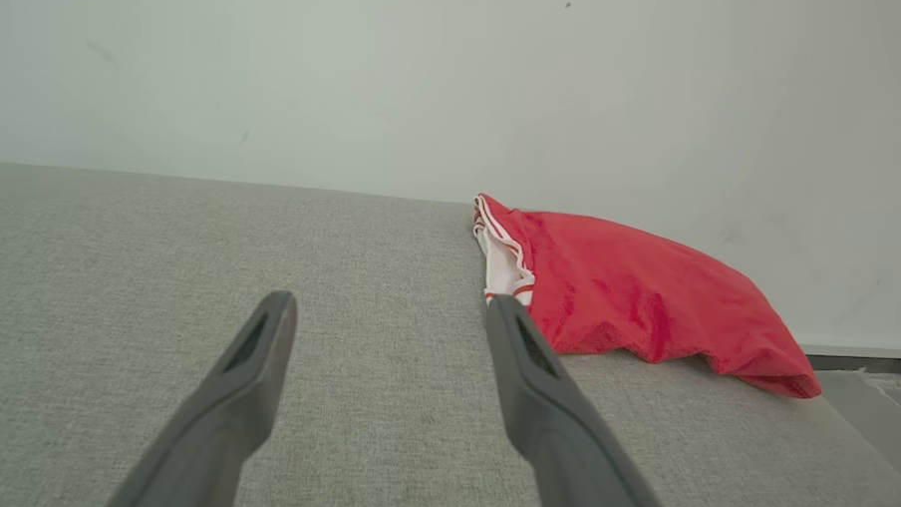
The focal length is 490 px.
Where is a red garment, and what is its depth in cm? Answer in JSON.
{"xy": [631, 290], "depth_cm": 32.1}
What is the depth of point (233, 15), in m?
0.560
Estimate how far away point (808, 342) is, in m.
0.862
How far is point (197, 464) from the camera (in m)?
0.067
